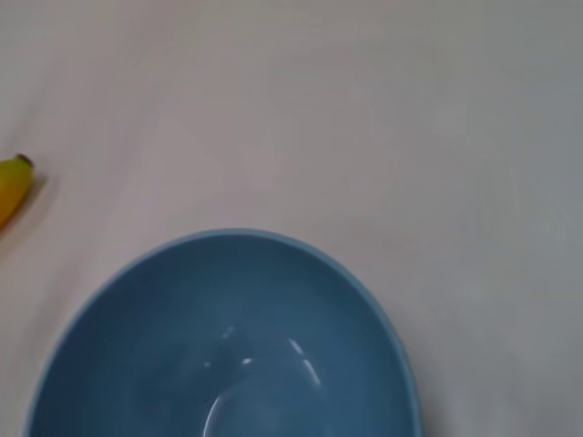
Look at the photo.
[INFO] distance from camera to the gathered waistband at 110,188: Gathered waistband not visible
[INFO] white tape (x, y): Not found
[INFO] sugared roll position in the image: Sugared roll not found
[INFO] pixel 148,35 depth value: 37.7 cm
